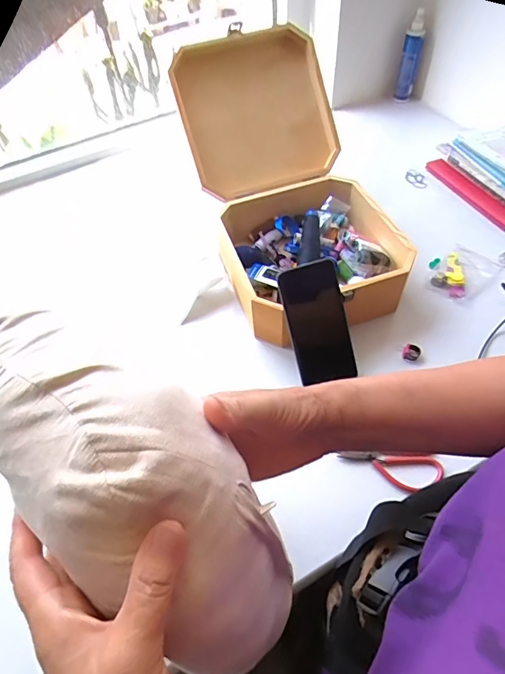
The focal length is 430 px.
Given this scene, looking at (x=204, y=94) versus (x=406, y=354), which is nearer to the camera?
(x=406, y=354)

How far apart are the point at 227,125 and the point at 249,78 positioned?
0.076 meters

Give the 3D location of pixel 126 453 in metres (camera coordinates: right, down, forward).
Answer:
(-0.060, 0.055, 0.205)

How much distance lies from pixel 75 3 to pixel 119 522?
0.913m

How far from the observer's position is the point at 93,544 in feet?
0.688

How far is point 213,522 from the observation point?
21.8 centimetres

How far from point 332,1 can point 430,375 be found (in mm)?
845

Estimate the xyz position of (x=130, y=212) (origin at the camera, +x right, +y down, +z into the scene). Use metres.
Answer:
(-0.217, -0.223, 0.766)

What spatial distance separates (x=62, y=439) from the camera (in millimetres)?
215

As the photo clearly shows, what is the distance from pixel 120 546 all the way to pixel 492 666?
0.181 metres

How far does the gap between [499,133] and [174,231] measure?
0.663 meters

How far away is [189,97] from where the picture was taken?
66.9cm

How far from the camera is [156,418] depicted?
21.9 centimetres

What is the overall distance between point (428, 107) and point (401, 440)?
3.142 ft

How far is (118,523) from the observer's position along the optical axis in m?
0.201

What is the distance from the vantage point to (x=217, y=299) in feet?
2.258

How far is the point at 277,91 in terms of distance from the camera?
0.691m

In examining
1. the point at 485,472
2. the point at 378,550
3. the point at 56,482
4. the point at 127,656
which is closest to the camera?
the point at 127,656

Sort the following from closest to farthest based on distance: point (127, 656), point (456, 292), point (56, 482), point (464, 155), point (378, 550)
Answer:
point (127, 656), point (56, 482), point (378, 550), point (456, 292), point (464, 155)

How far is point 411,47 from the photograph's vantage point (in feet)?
2.789

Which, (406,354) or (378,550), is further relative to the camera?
(406,354)

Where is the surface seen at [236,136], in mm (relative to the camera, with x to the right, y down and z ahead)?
(-26, -335, 716)

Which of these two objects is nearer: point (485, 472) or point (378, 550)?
point (485, 472)
